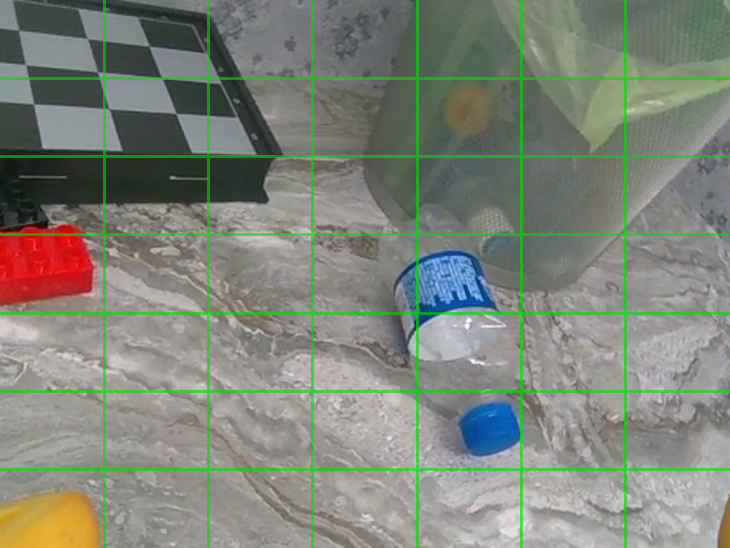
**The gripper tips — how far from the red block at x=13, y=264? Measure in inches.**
11.1 inches from the fingertips.

